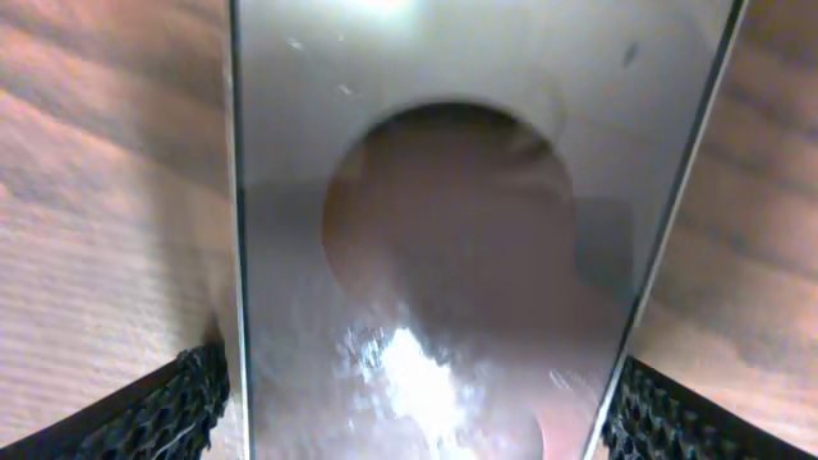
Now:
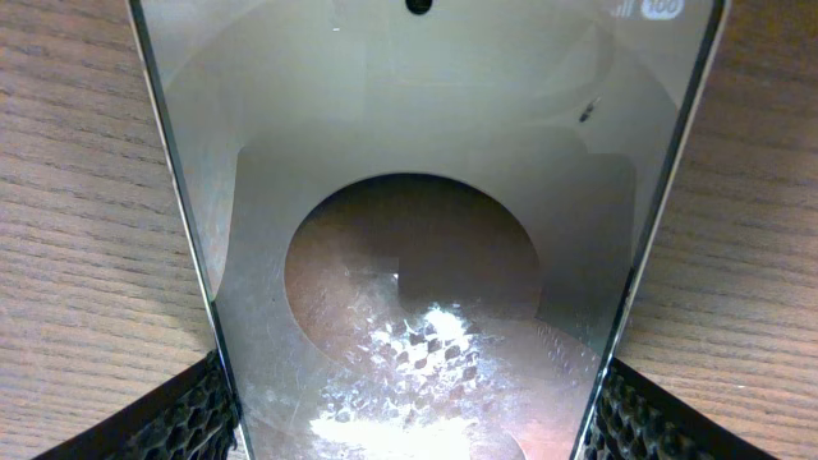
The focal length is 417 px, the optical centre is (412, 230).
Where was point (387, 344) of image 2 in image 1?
out of view
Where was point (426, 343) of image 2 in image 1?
out of view
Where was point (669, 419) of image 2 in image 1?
on the gripper
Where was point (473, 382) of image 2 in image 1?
out of view
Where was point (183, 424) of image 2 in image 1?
on the gripper
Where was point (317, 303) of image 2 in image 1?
out of view
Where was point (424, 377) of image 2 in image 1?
out of view
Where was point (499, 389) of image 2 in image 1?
out of view
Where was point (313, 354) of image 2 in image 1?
out of view
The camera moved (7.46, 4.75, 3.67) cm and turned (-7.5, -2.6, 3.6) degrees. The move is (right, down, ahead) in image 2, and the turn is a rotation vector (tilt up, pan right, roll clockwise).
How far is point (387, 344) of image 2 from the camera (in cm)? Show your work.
Match in image 1: out of view, so can't triangulate
Estimated depth ≈ 8.2 cm
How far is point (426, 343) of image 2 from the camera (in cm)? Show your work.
Match in image 1: out of view, so can't triangulate
Estimated depth ≈ 8.2 cm
